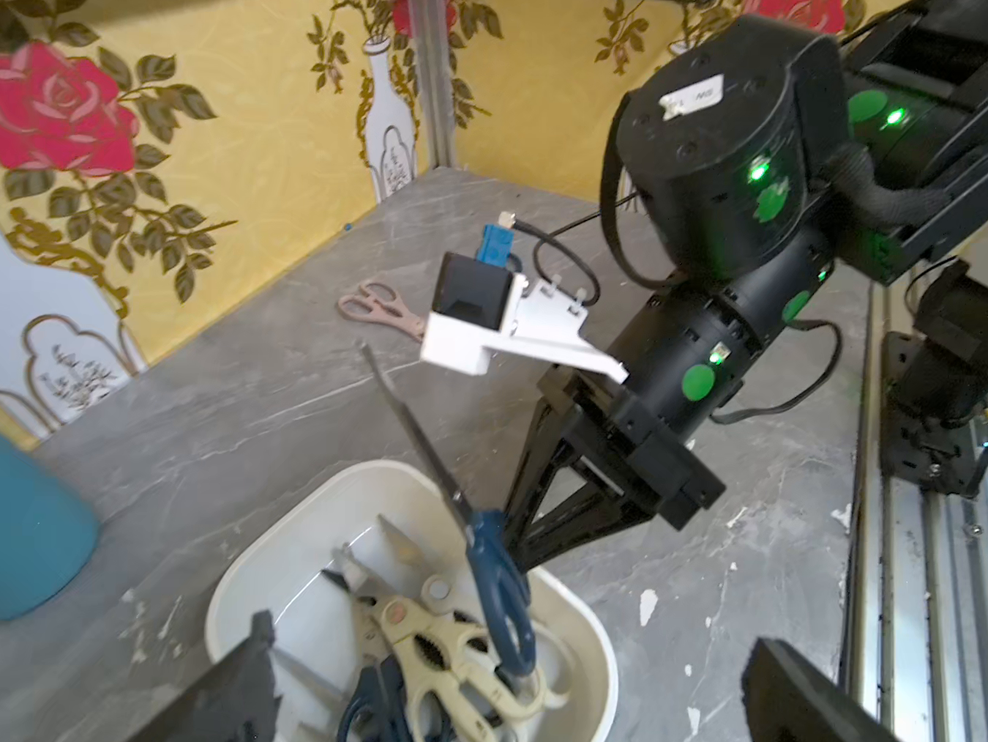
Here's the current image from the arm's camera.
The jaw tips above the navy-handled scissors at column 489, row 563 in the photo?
no
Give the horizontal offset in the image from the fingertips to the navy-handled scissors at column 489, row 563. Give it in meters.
left 0.007
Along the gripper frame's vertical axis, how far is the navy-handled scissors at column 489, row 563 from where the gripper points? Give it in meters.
down 0.067
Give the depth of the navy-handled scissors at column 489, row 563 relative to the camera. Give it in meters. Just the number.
0.207
